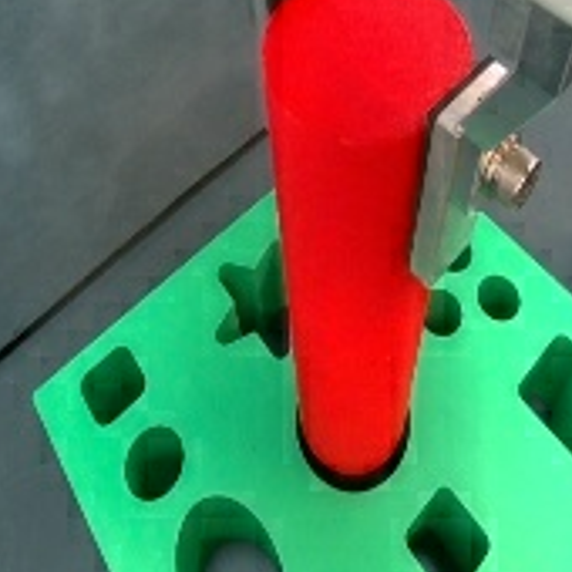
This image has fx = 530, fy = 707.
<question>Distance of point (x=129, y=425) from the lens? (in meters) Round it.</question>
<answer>Its depth is about 0.25m.</answer>
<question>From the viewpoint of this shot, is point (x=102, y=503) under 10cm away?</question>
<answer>No</answer>
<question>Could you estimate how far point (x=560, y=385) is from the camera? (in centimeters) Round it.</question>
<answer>Somewhere near 26cm.</answer>
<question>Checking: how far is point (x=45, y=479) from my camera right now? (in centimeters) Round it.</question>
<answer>Close to 30cm.</answer>
